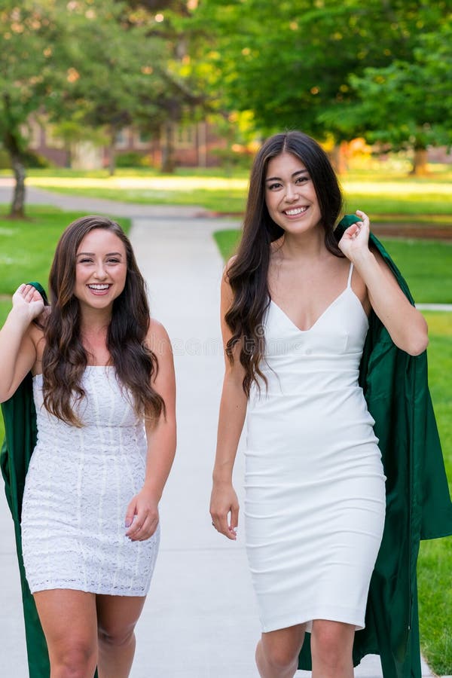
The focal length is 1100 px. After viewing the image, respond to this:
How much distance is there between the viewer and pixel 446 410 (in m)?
8.94

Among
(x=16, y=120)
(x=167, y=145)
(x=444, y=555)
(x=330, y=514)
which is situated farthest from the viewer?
(x=167, y=145)

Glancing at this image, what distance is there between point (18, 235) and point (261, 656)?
19591 mm

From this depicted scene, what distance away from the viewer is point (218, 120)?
54.7m

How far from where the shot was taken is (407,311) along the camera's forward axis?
10.9 feet

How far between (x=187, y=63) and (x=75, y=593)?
45105 millimetres

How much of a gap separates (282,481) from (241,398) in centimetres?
38

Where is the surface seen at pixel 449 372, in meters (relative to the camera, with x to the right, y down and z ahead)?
(2.12, 0.32, 10.43)

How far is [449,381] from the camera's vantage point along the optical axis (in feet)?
32.8

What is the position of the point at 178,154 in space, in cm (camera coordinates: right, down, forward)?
(-331, -1296, 7725)

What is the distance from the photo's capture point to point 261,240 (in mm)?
3615

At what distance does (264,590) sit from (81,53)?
23632 mm

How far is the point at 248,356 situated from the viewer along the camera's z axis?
3.46 m

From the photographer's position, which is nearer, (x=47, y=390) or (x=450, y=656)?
(x=47, y=390)

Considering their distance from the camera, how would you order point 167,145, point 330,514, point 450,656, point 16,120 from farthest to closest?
point 167,145 > point 16,120 > point 450,656 > point 330,514

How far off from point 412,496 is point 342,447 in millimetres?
352

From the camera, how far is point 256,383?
343cm

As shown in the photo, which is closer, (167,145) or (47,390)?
(47,390)

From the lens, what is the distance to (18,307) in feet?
11.0

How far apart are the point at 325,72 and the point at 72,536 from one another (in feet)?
77.9

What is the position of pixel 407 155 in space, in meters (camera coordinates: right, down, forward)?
(12.49, -12.60, 75.38)

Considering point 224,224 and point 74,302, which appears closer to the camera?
point 74,302

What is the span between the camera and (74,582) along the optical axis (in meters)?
3.15
